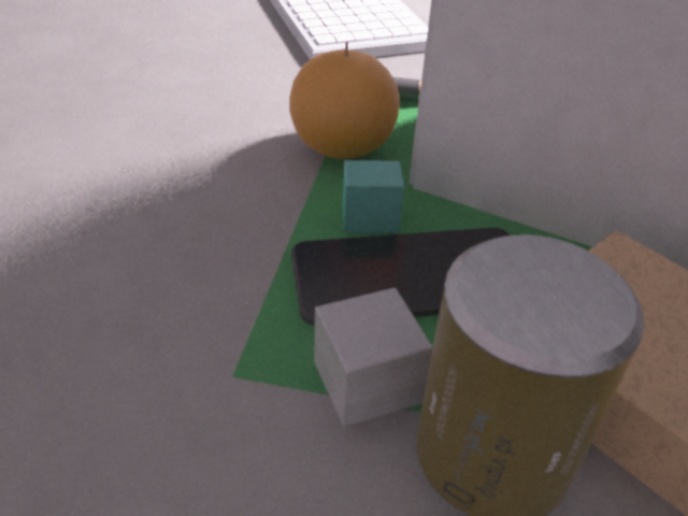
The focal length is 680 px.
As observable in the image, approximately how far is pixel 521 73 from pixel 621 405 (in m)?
0.202

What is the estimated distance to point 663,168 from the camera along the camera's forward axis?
395mm

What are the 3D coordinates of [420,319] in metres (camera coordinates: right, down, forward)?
(0.044, 0.036, 0.393)

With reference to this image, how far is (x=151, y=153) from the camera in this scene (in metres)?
0.513

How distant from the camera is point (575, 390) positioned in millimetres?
235

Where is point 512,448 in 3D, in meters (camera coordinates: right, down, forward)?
(0.064, 0.073, 0.259)

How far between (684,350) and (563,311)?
11.8 centimetres

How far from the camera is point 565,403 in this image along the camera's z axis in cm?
23.9

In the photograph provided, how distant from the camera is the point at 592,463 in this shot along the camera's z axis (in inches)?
12.81

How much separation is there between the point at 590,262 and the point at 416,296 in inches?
5.56

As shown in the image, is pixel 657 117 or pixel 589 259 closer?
pixel 589 259

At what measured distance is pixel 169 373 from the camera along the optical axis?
357mm

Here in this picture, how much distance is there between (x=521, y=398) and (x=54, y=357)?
0.249m

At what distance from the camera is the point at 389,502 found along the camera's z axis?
307mm

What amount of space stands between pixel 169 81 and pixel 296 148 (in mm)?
156

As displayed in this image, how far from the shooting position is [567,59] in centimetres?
38.6

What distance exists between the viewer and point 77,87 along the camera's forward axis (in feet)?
1.921

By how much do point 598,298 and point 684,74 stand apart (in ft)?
0.589

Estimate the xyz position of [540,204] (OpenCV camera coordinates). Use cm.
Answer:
(13.0, -3.5, 44.9)
